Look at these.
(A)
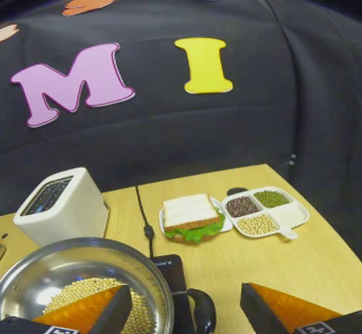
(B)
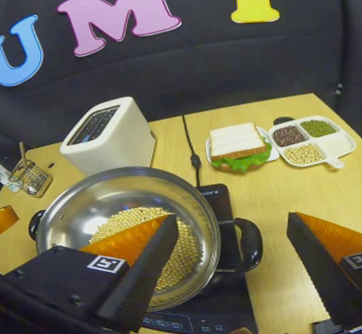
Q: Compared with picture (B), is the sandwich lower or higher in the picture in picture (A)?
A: lower
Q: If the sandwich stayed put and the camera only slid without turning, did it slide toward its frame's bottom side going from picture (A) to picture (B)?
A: yes
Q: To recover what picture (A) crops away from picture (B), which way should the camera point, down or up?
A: down
